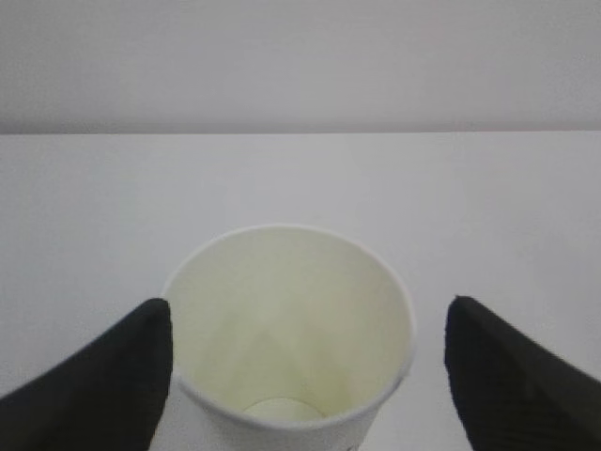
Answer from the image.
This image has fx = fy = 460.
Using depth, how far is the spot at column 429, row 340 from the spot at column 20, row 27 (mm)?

462 mm

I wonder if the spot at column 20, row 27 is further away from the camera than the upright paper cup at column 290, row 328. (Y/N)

Y

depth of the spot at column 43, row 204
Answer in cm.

39.6 cm

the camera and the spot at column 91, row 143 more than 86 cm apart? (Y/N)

N

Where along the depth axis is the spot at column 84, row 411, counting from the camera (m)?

0.073 m

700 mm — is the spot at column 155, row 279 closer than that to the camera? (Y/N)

Y

